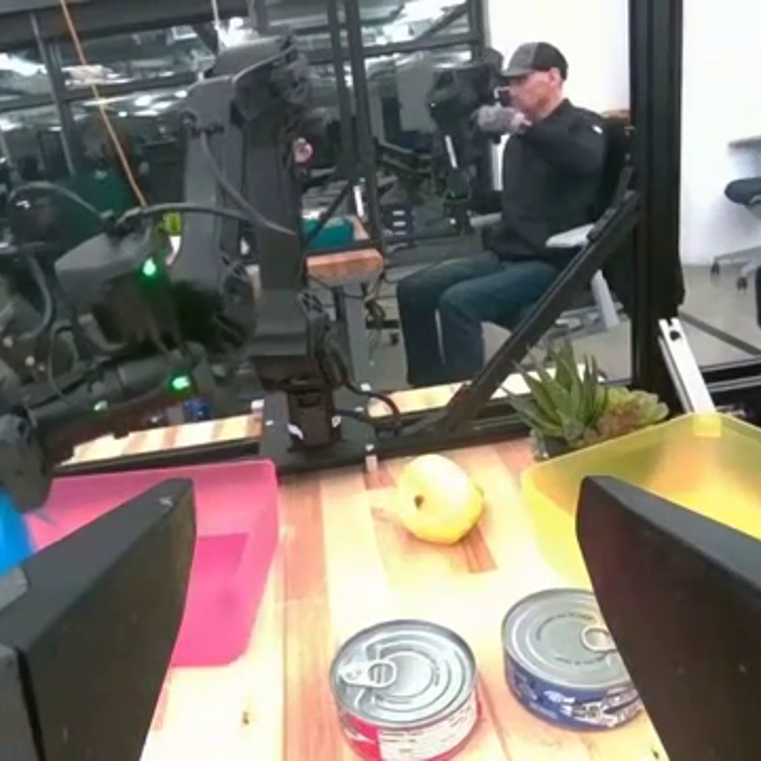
gripper lateral delta to the can near 404,666 = 0.029 metres right
forward distance from the fingertips along the gripper's axis to the can near 404,666 = 0.223 metres
